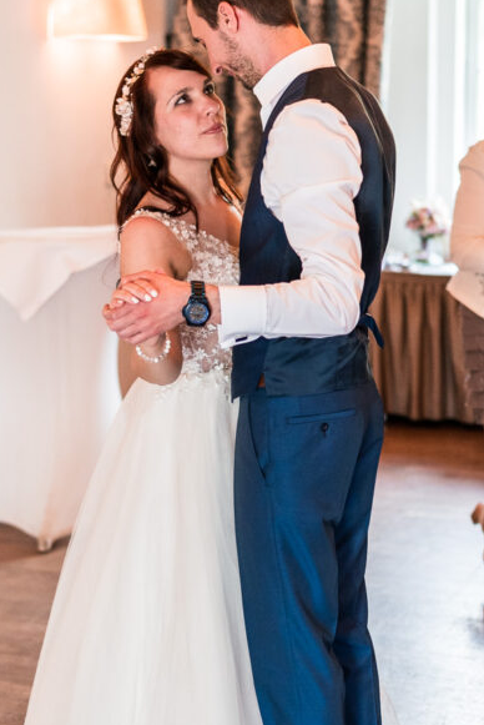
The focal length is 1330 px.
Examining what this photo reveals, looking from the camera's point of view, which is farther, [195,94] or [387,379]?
[387,379]

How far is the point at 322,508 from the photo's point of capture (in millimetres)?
2178

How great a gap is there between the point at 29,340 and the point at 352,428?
2559mm

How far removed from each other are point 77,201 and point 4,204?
695 millimetres

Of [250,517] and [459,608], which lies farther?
[459,608]

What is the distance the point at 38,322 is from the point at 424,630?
66.3 inches

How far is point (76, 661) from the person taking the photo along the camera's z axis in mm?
2338

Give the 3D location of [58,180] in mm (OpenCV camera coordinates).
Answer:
(-827, -818, 6001)

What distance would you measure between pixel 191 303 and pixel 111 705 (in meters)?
0.76

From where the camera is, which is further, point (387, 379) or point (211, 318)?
point (387, 379)

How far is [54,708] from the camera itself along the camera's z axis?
2353mm

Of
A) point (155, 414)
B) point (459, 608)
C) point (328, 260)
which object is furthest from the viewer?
point (459, 608)

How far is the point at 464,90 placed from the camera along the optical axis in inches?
296

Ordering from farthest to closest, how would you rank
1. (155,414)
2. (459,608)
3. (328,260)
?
(459,608) > (155,414) > (328,260)

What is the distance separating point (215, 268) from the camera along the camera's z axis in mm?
2385

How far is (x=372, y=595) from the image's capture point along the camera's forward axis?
406cm

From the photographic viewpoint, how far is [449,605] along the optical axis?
3966 mm

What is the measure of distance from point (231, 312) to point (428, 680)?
5.72 ft

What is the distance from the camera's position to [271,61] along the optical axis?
7.00 ft

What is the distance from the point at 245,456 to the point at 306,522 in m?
0.15

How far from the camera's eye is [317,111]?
79.7 inches

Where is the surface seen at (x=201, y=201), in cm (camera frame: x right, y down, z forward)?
(-7, -30, 246)

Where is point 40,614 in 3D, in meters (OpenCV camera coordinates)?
(-0.59, 0.74, 3.86)
